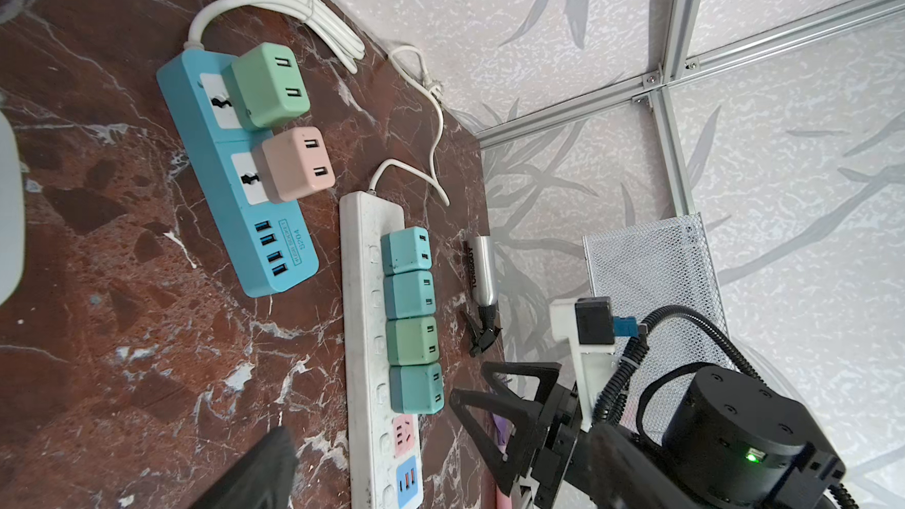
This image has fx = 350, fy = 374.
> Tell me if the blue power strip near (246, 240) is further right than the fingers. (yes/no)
No
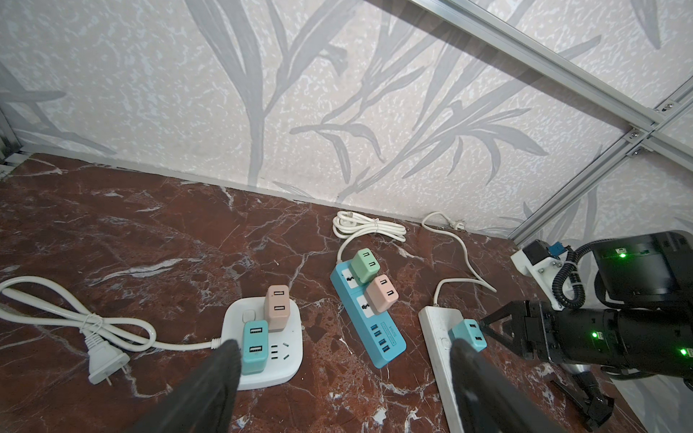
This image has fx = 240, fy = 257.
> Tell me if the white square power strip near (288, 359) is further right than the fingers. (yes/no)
No
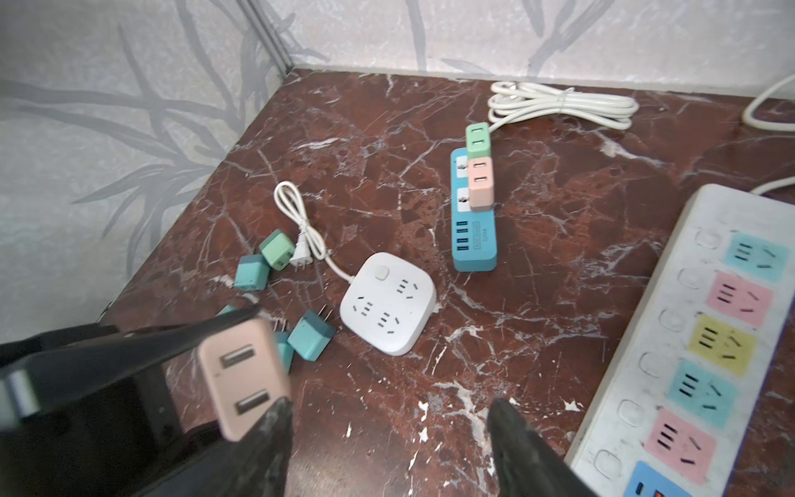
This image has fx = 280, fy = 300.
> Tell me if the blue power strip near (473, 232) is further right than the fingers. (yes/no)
Yes
